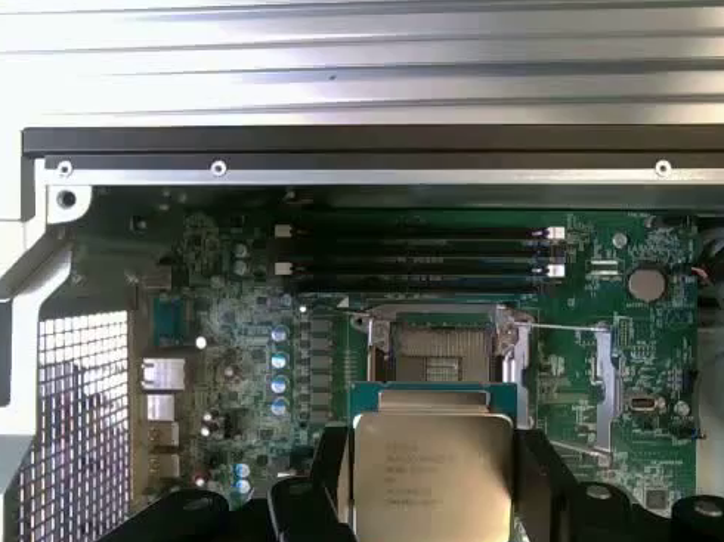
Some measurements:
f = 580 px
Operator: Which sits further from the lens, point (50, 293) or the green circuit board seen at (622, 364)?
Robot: The green circuit board seen at (622, 364)
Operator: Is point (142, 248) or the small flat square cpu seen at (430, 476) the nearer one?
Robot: The small flat square cpu seen at (430, 476)
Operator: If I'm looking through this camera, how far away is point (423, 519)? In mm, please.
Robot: 138 mm
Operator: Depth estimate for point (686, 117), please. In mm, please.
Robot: 340 mm
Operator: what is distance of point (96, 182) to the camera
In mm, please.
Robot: 185 mm
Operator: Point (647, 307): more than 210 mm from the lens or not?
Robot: Yes
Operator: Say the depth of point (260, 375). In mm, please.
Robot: 334 mm
